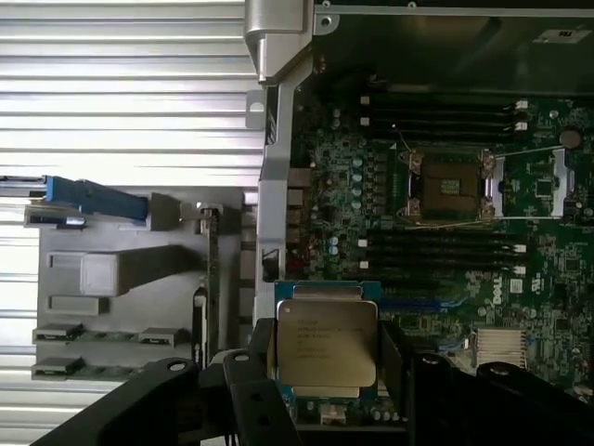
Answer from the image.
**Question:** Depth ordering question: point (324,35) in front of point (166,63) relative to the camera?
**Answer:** yes

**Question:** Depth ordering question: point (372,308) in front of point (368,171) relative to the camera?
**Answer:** yes

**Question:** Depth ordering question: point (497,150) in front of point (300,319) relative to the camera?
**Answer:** no

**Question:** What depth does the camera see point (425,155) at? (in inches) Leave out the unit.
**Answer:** 14.2

